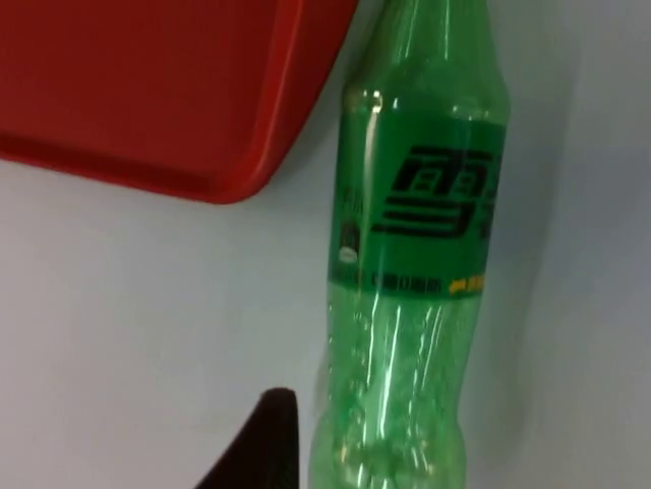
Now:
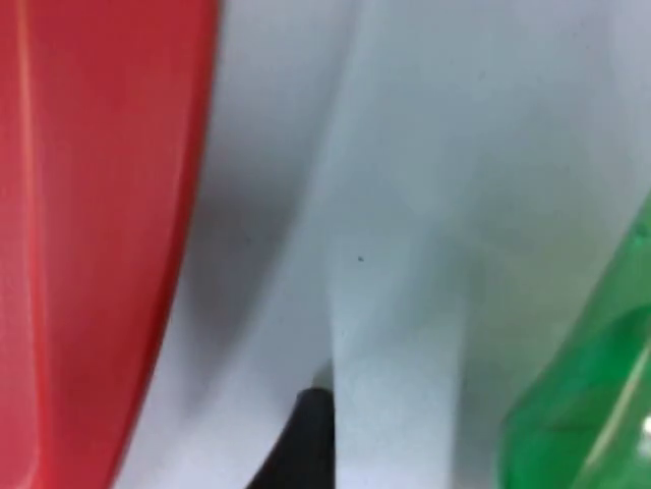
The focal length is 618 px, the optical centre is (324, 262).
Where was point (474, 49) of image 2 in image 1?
out of view
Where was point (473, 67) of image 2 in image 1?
out of view
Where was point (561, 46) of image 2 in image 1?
out of view
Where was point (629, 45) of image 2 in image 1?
out of view
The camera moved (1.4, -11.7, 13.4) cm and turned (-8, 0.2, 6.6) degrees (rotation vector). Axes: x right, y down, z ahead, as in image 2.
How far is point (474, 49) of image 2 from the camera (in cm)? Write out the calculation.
Same point in image 1: out of view, so can't triangulate
Depth by eye ≈ 9.8 cm
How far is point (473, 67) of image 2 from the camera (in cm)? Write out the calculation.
Same point in image 1: out of view, so can't triangulate
Depth by eye ≈ 9.8 cm
